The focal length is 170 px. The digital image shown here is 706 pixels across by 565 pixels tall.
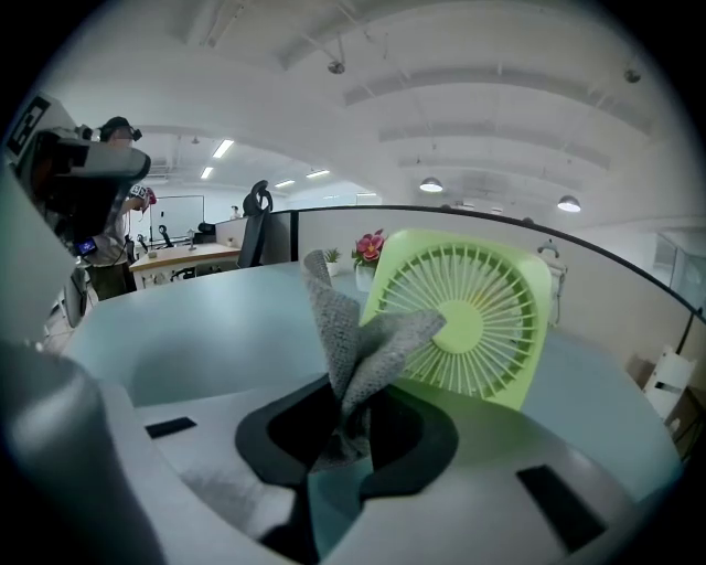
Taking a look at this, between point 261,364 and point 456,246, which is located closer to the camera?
point 456,246

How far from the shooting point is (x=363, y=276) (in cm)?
37.7

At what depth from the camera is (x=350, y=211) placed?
58.9 centimetres

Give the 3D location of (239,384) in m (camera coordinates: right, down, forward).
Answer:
(-0.112, 0.096, 0.132)

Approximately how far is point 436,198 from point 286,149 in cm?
497.9

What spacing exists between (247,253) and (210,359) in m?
0.788

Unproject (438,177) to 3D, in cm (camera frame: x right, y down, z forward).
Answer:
(276.7, -357.7, 445.0)

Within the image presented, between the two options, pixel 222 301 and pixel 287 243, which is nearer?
pixel 222 301

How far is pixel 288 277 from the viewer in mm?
494

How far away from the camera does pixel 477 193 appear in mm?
4058

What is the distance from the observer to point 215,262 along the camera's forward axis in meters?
0.933

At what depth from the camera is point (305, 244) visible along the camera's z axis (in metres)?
0.767

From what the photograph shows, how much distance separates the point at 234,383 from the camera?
0.433ft

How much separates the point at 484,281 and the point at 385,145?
511.1 centimetres

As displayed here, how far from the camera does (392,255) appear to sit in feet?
0.409

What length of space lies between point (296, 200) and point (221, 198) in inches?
110.97

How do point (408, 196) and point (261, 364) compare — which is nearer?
point (261, 364)

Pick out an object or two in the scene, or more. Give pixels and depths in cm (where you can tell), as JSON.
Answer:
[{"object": "fan", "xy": [471, 321]}, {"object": "grey cloth", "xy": [350, 343], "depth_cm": 7.5}]
